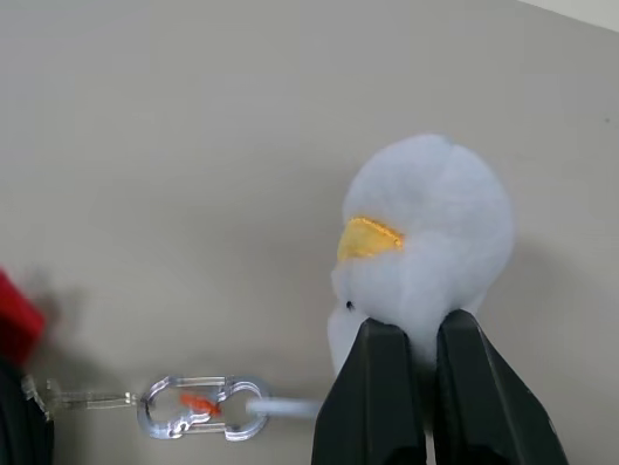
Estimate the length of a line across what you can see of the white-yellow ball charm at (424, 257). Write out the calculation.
True size ≈ 3.6 cm
Edges: (339, 251), (507, 263)
Size in pixels = √((507 − 339)² + (263 − 251)²) = 168 px
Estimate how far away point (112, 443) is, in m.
0.136
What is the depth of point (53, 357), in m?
0.152
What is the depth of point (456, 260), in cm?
8.5
